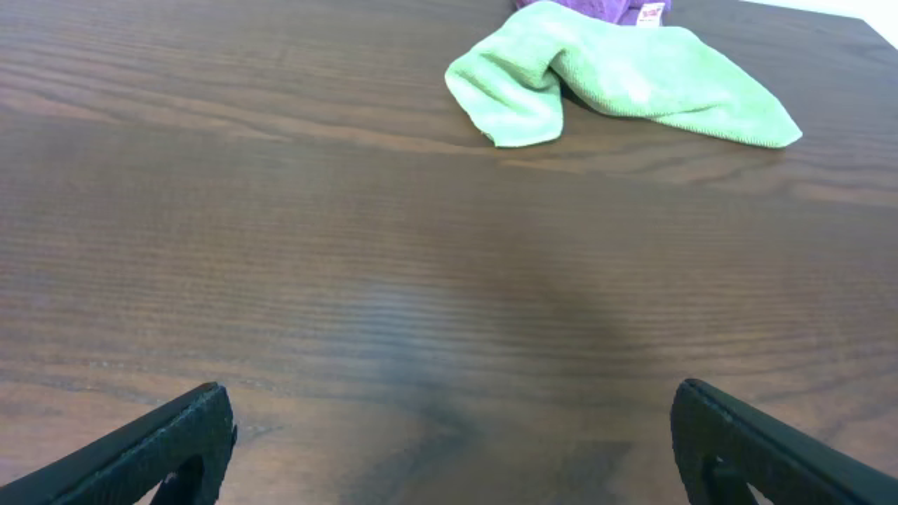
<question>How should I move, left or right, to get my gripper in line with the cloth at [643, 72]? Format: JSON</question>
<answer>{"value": "right"}</answer>
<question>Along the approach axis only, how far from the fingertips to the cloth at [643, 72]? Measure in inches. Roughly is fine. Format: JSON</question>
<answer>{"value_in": 12}</answer>
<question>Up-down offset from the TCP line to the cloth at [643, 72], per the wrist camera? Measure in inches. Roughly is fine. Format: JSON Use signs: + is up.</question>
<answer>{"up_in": 2}</answer>
